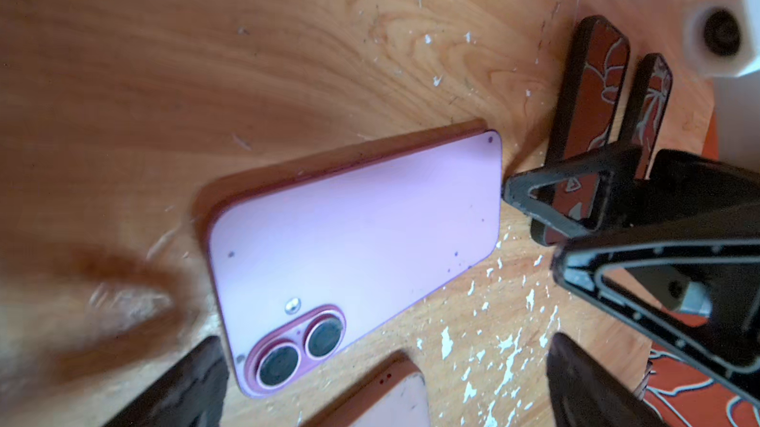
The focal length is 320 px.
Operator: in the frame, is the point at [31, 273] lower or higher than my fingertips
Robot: Higher
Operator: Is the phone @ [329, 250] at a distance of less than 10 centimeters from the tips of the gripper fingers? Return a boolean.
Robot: True
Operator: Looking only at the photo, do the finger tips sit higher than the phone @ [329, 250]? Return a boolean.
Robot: False
